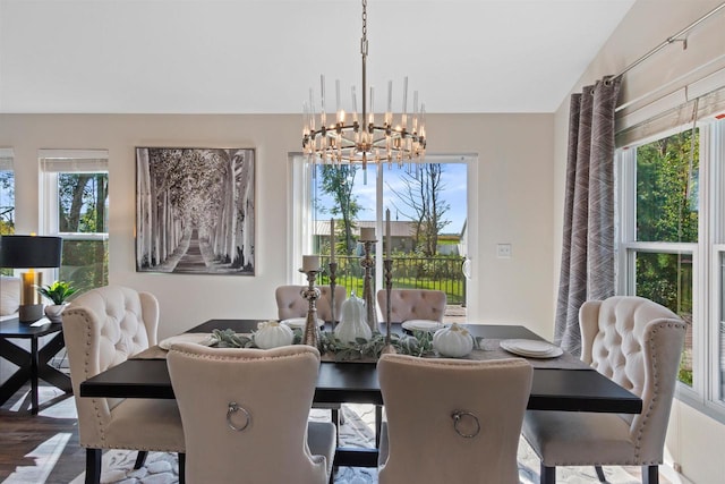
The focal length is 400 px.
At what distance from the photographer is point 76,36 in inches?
103

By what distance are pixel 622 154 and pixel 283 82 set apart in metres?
2.37

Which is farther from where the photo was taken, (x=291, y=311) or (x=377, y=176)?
(x=377, y=176)

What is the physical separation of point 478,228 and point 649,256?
1.23 m

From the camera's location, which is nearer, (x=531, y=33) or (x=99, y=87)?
(x=531, y=33)

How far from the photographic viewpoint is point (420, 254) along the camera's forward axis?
11.2ft

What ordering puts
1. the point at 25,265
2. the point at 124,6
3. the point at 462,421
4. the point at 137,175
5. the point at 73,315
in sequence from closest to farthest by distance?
the point at 462,421, the point at 73,315, the point at 124,6, the point at 25,265, the point at 137,175

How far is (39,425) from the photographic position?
2.49m

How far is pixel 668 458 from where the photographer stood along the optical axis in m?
2.01

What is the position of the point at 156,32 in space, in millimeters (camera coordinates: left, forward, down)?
(1321, 2574, -1347)

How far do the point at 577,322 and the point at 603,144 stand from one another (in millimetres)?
1123

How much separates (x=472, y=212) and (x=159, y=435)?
105 inches

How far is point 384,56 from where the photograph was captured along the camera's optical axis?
2703mm

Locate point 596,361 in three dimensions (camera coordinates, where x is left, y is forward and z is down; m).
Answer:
(-1.09, 1.88, 0.56)

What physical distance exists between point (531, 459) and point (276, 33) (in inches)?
116

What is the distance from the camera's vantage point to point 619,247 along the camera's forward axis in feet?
8.35

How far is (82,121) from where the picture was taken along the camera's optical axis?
3.44 metres

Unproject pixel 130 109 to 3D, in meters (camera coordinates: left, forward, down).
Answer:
(1.94, 3.36, -1.11)

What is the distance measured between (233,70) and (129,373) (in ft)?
7.39

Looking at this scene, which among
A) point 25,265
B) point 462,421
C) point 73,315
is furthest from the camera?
point 25,265

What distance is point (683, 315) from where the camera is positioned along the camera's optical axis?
80.2 inches

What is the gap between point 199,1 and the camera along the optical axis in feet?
7.75
